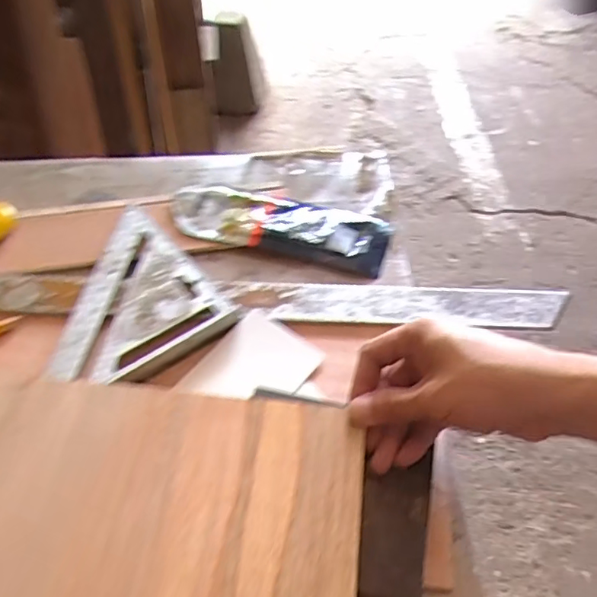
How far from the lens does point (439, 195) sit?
171.9 centimetres

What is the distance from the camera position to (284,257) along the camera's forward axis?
49.6 centimetres

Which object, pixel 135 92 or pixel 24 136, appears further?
pixel 135 92

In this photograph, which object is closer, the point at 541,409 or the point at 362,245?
the point at 541,409

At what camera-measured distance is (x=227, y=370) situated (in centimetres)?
41.8

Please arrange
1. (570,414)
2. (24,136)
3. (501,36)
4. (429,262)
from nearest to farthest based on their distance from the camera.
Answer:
(570,414) < (24,136) < (429,262) < (501,36)

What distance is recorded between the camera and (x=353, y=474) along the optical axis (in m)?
0.34

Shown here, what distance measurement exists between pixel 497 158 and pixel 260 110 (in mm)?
844

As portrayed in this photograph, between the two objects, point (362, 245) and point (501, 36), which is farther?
point (501, 36)

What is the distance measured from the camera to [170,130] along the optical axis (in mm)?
1503

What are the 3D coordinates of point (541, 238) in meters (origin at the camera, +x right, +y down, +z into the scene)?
(0.699, -0.172, 1.603)

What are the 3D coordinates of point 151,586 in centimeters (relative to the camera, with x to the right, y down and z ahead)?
(-7.8, 15.3, 29.5)

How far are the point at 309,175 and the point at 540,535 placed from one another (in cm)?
90.0

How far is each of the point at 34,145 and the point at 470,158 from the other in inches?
52.30

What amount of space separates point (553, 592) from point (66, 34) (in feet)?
4.81

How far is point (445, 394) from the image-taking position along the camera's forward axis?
31.2cm

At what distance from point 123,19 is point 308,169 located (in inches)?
35.88

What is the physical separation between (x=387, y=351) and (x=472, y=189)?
1.51m

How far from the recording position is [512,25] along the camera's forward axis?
98.34 inches

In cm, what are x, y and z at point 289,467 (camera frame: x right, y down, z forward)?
(-0.5, 10.2, 33.6)

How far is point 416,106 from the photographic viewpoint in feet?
6.78

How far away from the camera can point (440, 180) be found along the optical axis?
175.6 centimetres

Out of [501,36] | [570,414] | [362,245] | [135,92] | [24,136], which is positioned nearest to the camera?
[570,414]
